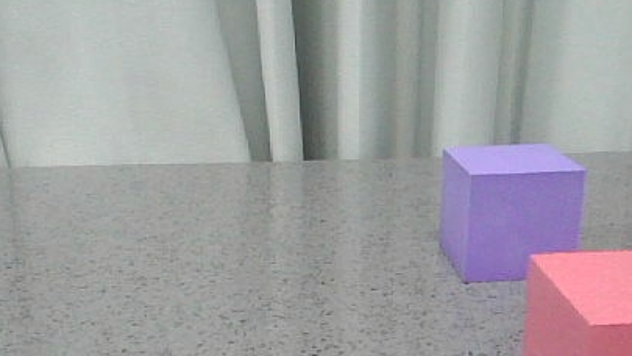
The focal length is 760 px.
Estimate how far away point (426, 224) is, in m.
0.497
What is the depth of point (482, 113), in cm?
66.5
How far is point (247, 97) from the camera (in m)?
0.658
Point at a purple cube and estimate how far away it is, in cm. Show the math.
Position in the image: (511, 202)
Opposite edges: (442, 213), (581, 213)
Apparent size = 581 − 442 = 139 px
Real size ≈ 7.7 cm
Depth = focal length × real size / apparent size = 760 × 7.7 / 139 = 42.1 cm
